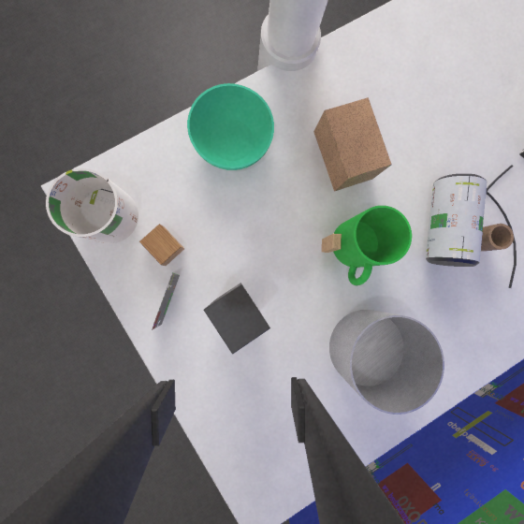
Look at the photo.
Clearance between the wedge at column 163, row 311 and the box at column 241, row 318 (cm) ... 6
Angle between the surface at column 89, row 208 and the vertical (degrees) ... 90
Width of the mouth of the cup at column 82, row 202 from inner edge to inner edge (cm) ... 8
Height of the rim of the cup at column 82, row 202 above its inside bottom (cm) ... 7
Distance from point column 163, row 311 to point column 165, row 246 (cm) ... 9
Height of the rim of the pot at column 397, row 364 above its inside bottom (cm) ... 9
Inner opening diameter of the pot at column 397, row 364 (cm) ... 11
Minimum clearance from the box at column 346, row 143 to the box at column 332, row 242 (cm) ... 7
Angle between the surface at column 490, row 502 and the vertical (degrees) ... 0
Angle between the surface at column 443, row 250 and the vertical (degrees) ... 37
